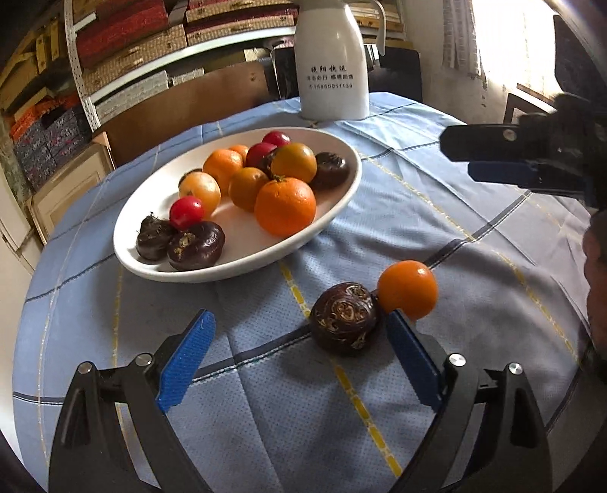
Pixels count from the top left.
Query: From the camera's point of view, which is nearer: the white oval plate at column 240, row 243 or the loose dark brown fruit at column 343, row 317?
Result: The loose dark brown fruit is nearer.
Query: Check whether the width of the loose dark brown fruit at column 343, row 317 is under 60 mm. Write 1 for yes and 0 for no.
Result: 1
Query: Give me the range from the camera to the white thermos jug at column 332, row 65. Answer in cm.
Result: Somewhere near 30.4 cm.
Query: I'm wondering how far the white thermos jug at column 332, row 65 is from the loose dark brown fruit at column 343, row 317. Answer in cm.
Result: Looks like 40.0 cm.
